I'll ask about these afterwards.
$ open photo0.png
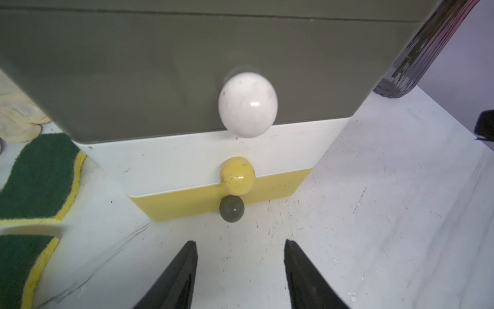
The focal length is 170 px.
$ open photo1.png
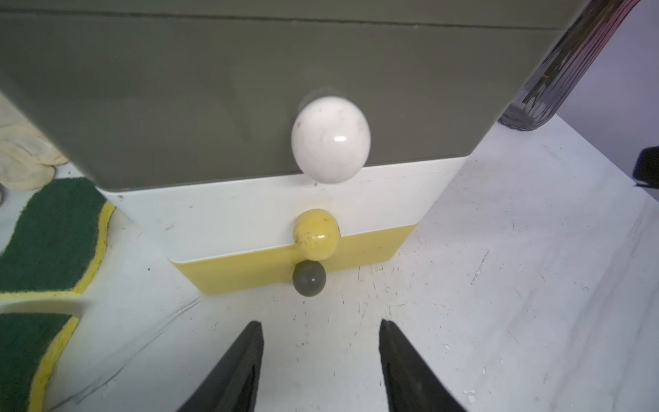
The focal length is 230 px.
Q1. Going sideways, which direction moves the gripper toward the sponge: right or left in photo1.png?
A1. Left.

